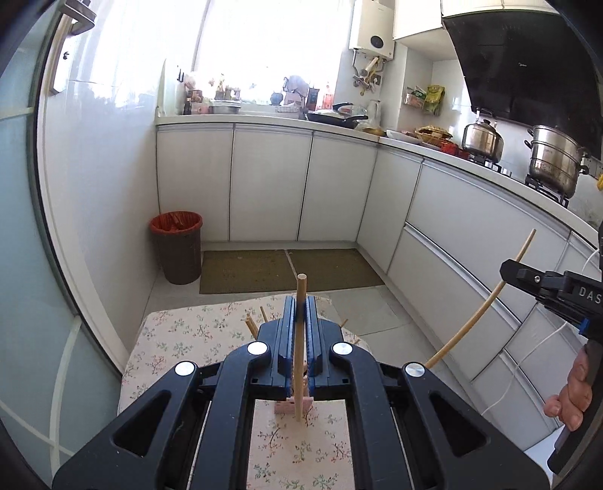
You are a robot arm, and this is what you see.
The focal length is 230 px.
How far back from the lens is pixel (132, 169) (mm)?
695 millimeters.
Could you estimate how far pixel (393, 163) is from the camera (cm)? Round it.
111 centimeters.
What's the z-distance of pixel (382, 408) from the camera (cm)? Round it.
5 centimeters.
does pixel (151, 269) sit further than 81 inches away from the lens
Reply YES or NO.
NO.
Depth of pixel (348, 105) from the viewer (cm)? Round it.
128 centimeters.
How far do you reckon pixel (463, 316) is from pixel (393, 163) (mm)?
830 millimeters.
